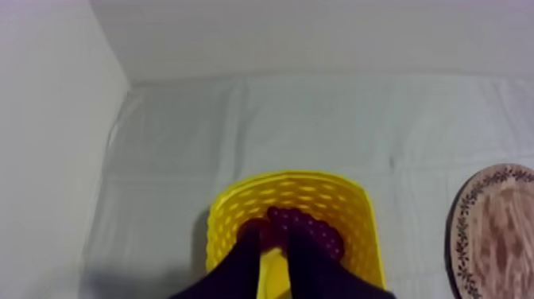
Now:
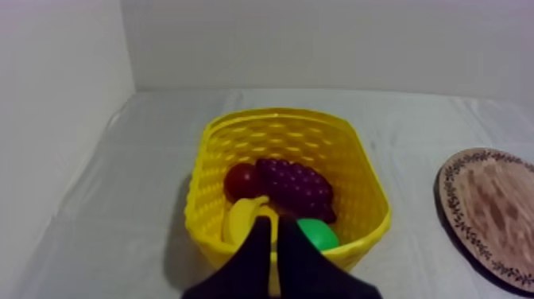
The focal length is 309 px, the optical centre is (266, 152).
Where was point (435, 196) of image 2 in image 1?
[446, 232]
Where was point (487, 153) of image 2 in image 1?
[508, 170]
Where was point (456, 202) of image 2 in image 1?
[465, 243]
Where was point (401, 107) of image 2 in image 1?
[425, 97]
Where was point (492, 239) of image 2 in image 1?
[489, 284]
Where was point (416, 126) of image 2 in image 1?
[439, 128]
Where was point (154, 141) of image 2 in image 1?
[159, 162]
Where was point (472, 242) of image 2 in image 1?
[469, 292]
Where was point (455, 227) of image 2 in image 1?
[457, 275]
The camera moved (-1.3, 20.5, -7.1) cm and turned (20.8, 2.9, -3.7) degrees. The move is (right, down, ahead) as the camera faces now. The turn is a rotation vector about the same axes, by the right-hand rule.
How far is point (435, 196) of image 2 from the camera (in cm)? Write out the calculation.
Match in image 1: (446, 232)
Lens distortion: too large to triangulate
Depth ≈ 40.8 cm
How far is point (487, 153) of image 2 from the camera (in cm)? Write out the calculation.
Match in image 1: (508, 170)
Lens distortion: too large to triangulate
Depth ≈ 47.0 cm
